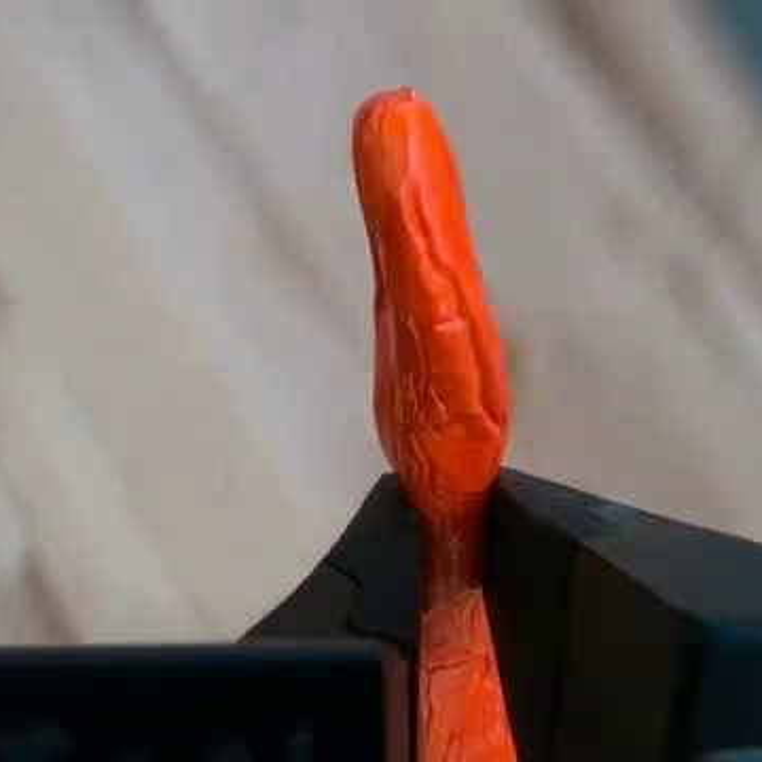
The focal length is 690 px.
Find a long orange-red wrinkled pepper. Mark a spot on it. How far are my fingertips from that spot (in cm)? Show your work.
Where the fingertips would meet: pixel (444, 499), depth ≈ 10.9 cm
Long orange-red wrinkled pepper: pixel (428, 318), depth ≈ 8.9 cm
Forward = object depth - fingertip depth = 8.9 - 10.9 = -2.0 cm
Right of the fingertips ≈ -0.4 cm
Down from the fingertips ≈ -2.7 cm
Straight-line distance = √(forward² + right² + down²) = √((-2.0)² + (-0.4)² + (-2.7)²) = 3.4 cm
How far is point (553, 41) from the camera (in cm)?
18.8
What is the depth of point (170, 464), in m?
0.21
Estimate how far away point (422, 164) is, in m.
0.09
